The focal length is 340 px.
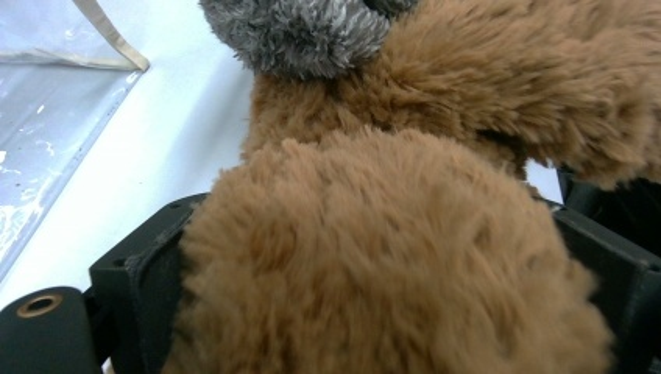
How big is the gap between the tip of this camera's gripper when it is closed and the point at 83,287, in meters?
0.16

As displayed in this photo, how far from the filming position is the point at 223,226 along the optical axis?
65 millimetres

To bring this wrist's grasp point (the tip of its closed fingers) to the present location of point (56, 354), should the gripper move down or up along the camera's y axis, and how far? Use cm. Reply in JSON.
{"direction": "down", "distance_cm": 1.7}

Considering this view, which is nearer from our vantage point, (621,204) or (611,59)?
(611,59)

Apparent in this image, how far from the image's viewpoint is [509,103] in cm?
8.6

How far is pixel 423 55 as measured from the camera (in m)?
0.09

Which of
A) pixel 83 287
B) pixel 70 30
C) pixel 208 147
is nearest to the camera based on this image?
pixel 83 287

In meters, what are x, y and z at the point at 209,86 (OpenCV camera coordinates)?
(-0.090, -0.076, 0.254)

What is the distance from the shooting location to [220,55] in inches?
10.75

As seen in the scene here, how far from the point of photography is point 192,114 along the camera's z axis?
239mm

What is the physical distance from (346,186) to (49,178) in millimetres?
235

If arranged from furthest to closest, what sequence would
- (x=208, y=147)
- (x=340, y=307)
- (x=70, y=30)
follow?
(x=70, y=30)
(x=208, y=147)
(x=340, y=307)

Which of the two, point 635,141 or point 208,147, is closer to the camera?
point 635,141

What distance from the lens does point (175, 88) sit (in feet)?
0.83

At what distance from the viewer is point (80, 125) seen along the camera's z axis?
237 millimetres

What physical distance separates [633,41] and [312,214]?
0.09 m

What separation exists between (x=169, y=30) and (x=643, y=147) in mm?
329

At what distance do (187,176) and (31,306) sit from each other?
161 millimetres

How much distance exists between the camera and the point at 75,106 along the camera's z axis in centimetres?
24.7

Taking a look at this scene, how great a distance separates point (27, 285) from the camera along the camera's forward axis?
0.18 meters

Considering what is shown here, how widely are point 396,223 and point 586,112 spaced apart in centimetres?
6.2

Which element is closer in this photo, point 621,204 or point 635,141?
point 635,141

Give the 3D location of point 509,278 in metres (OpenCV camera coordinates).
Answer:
(0.030, 0.015, 0.055)

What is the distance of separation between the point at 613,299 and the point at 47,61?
0.37 meters

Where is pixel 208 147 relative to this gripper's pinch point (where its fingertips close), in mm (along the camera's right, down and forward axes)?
(-91, -33, 111)

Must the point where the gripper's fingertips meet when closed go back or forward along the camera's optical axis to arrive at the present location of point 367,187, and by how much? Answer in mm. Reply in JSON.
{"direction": "back", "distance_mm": 46}

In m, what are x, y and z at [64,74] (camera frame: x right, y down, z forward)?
(-0.211, -0.090, 0.267)
